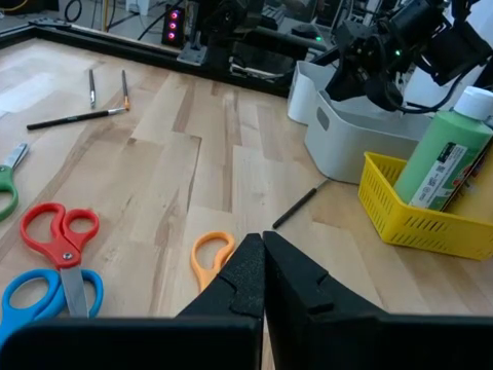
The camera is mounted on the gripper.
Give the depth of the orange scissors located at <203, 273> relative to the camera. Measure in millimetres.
253
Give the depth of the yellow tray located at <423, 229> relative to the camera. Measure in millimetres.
331
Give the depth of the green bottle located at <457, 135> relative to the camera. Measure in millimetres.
287
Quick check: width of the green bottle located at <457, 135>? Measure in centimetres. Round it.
5
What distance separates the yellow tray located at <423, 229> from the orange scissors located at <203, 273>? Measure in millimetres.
230
